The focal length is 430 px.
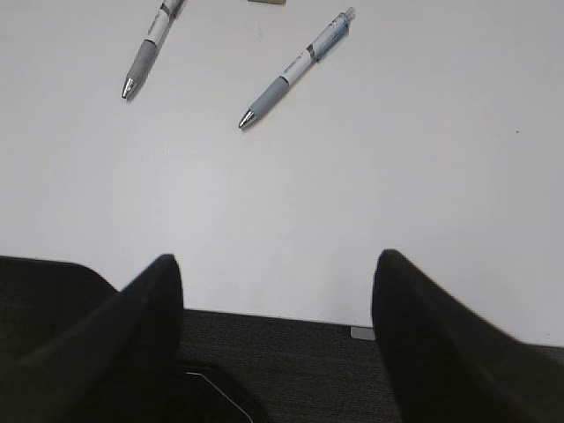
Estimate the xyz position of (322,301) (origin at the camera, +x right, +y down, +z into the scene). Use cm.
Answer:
(2.7, 7.4, 29.9)

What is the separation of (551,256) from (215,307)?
0.779 feet

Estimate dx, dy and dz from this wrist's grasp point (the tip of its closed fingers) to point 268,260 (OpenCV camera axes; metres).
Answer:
(-0.010, 0.021, 0.187)

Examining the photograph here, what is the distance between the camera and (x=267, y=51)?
0.366 metres

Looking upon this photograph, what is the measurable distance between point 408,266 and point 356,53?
29.2 centimetres

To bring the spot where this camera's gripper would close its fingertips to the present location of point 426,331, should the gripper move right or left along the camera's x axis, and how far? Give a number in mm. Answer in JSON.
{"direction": "right", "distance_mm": 29}

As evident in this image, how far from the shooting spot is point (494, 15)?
373 millimetres

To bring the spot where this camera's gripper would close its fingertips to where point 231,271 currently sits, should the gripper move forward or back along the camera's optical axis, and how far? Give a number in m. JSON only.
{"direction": "forward", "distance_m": 0.185}

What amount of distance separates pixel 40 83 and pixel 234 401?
71.2 centimetres

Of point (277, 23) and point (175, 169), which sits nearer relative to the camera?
point (175, 169)

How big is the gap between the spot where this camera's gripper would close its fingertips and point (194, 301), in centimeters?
19.6

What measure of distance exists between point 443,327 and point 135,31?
372mm

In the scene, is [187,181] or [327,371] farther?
[327,371]

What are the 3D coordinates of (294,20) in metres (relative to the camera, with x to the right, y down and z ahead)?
(0.010, -0.151, 0.376)

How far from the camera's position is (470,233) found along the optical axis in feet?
1.024

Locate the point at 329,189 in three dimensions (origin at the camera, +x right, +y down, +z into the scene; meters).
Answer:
(0.034, -0.004, 0.325)

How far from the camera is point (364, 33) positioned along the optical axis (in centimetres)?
37.0

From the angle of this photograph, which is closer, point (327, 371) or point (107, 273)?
point (107, 273)

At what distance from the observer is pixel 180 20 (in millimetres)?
377

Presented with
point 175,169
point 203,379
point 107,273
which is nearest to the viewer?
point 107,273

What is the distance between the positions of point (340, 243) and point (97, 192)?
18.6 centimetres

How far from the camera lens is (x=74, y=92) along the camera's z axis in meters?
0.356

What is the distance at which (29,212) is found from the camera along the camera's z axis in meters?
0.324

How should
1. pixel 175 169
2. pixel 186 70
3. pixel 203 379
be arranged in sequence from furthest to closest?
pixel 203 379
pixel 186 70
pixel 175 169

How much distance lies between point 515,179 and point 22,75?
401 millimetres

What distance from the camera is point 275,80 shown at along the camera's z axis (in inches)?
13.72

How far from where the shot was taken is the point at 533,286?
0.300m
